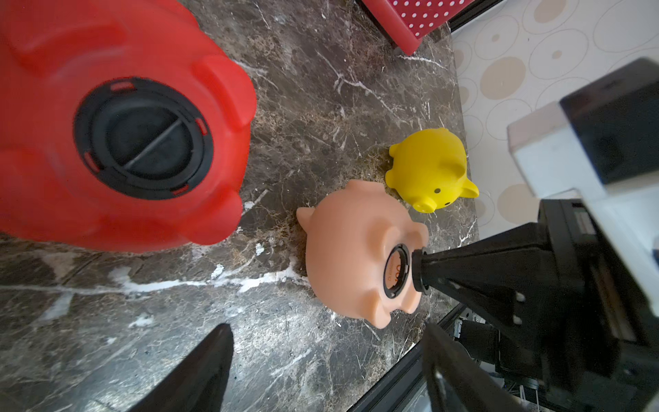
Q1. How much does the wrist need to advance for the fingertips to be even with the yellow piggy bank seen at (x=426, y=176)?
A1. around 232 millimeters

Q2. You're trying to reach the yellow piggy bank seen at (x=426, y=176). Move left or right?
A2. right

